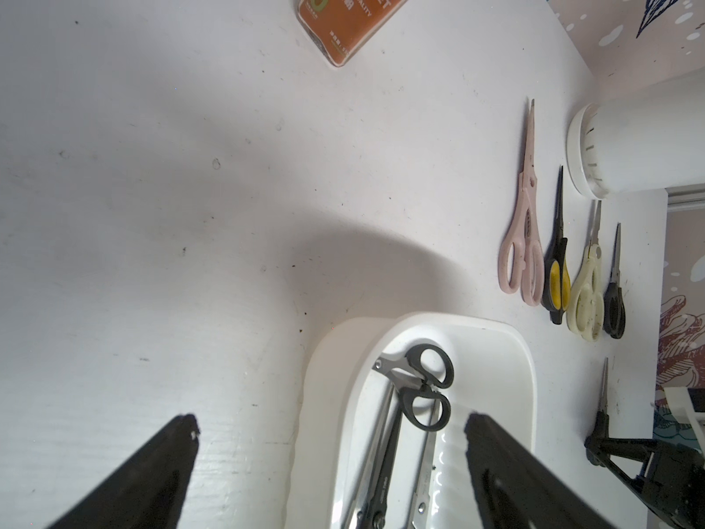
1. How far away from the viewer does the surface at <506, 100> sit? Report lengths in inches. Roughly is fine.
The surface at <506, 100> sits about 13 in away.
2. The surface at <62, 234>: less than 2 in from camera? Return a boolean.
False
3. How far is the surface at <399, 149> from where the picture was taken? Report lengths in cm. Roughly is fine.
It's 24 cm away.
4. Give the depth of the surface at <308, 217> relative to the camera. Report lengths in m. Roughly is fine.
It's about 0.19 m away.
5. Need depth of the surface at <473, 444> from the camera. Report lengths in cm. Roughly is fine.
9 cm.
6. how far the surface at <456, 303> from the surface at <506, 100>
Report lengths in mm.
About 214 mm.
